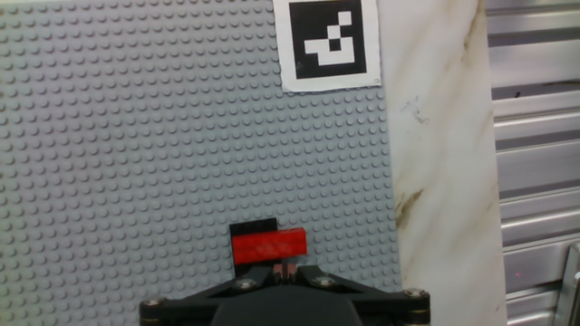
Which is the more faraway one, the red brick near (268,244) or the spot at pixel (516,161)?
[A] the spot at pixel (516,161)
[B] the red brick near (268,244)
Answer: [A]
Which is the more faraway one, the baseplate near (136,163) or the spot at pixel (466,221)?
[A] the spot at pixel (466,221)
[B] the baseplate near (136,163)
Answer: [A]
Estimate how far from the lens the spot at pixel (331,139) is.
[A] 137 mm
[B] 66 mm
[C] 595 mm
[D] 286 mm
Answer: [D]
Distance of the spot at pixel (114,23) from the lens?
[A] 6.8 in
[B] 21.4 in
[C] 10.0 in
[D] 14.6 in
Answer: [C]
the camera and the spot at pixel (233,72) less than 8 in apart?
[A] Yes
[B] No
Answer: [B]
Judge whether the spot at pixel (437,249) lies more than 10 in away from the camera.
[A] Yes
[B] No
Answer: [A]
